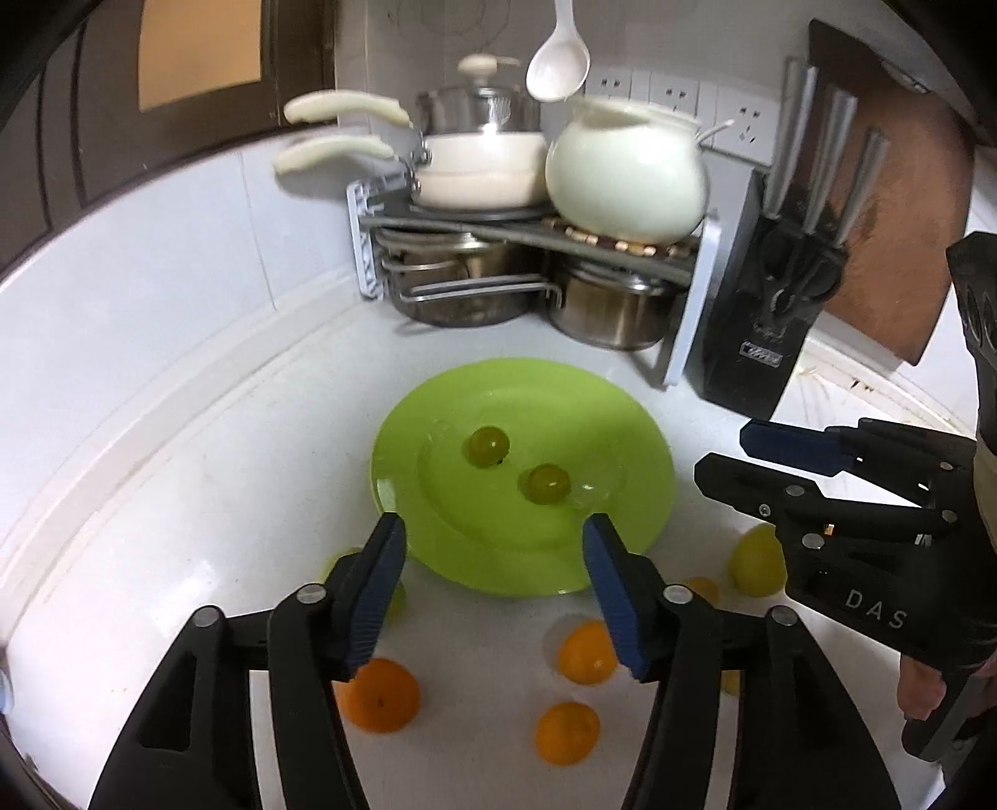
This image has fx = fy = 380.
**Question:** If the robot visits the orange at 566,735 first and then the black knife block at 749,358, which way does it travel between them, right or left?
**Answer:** right

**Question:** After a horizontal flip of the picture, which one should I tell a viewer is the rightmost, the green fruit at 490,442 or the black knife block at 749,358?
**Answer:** the green fruit

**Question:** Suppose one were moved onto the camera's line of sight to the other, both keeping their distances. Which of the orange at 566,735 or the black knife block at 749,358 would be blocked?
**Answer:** the black knife block

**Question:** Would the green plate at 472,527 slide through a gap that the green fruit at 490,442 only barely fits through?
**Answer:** no

